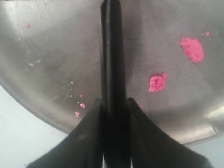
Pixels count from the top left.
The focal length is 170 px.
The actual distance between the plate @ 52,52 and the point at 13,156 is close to 0.122 metres.
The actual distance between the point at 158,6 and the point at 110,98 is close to 0.074 metres.
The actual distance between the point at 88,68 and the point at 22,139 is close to 0.106 metres.
